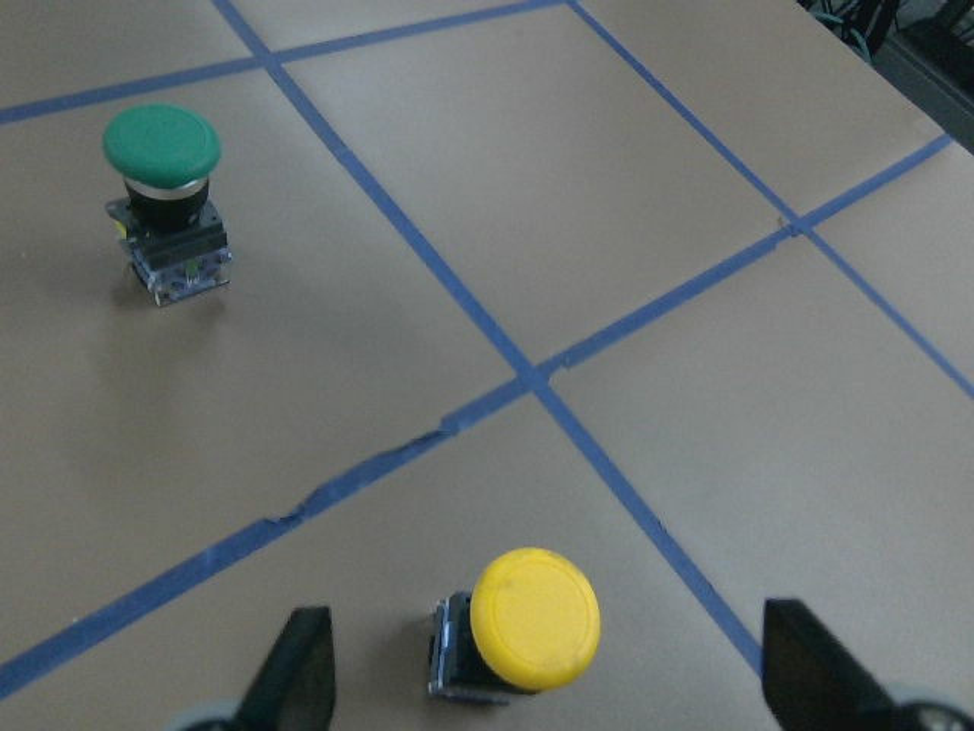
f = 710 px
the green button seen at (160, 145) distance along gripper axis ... 10.1 centimeters
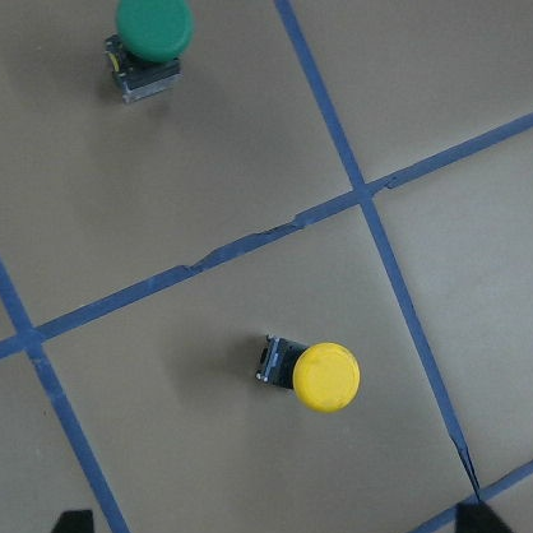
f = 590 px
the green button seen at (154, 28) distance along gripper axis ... 15.5 centimeters
